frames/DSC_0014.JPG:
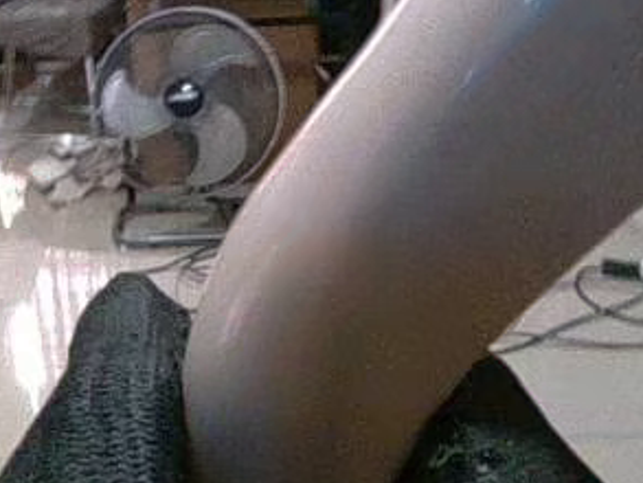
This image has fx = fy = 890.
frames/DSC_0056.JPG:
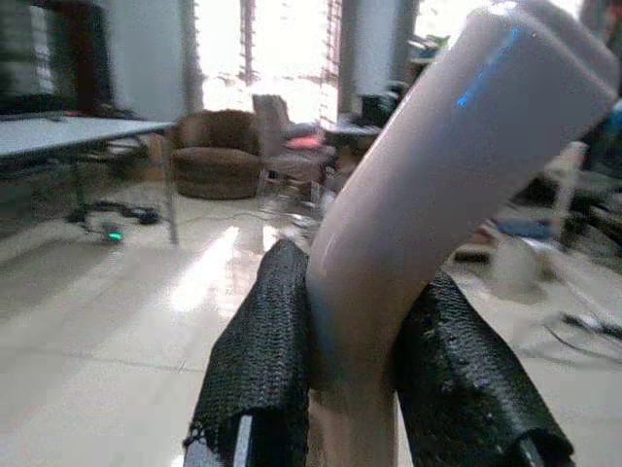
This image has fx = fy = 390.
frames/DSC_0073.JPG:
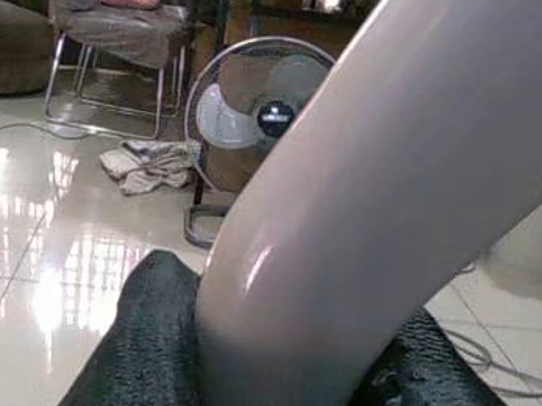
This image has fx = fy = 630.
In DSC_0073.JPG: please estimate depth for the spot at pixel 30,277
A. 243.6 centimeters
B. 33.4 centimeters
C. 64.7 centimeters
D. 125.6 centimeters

D

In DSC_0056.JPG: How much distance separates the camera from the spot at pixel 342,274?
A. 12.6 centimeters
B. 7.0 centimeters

B

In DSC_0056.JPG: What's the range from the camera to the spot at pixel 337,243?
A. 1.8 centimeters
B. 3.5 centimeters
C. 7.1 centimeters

C

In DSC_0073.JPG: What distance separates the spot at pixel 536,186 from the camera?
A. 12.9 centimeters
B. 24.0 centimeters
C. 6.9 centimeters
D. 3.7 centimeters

C

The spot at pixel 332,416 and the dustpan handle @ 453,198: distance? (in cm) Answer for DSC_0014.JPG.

1.9 centimeters

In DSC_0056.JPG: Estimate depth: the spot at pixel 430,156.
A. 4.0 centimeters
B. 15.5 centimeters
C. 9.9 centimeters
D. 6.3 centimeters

D

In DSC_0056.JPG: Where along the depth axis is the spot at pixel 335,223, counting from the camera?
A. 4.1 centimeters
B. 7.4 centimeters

B

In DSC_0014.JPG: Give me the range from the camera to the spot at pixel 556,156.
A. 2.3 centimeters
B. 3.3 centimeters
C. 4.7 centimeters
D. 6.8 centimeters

D

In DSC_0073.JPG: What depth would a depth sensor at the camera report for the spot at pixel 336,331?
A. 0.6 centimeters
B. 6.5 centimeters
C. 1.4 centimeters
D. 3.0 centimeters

B

